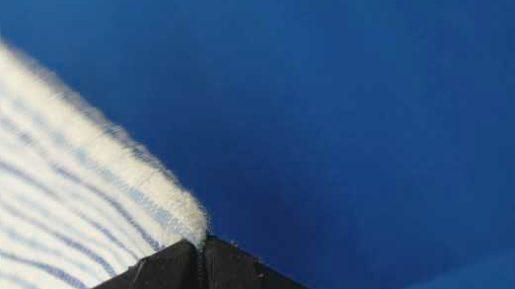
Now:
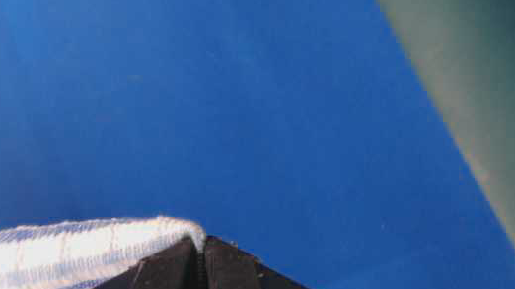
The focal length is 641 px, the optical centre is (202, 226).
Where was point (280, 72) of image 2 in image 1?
[407, 34]
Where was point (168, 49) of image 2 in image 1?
[284, 13]
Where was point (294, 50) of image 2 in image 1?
[422, 10]
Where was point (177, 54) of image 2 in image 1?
[293, 18]
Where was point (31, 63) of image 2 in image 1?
[141, 32]
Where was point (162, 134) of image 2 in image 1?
[280, 103]
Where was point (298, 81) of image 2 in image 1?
[427, 43]
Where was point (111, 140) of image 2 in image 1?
[227, 110]
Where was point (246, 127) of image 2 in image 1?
[371, 94]
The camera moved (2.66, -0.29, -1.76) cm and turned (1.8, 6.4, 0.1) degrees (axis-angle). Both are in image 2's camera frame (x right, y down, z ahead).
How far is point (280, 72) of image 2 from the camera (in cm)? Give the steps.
Match in image 1: (407, 34)
Lens distortion: small
With the camera's turn undone = (407, 34) rotated by (-1.8, -6.4, -0.1) degrees = (329, 61)
Shift in x = 329 − 280 = 49 px
Pixels from centre = 329 − 202 = 127 px
Depth = (focal length × move right − pixels from centre × move ahead) / shift = (641 × 2.66 − 127 × (-1.76)) / 49 = (1705.06 − (-223.52)) / 49 = 1928.58 / 49 = 39.4 cm
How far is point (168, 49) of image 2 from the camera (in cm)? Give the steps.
Match in image 1: (284, 13)
Lens distortion: small
With the camera's turn undone = (284, 13) rotated by (-1.8, -6.4, -0.1) degrees = (211, 37)
Shift in x = 211 − 168 = 43 px
Pixels from centre = 211 − 202 = 9 px
Depth = (focal length × move right − pixels from centre × move ahead) / shift = (641 × 2.66 − 9 × (-1.76)) / 43 = (1705.06 − (-15.84)) / 43 = 1720.9 / 43 = 40.0 cm
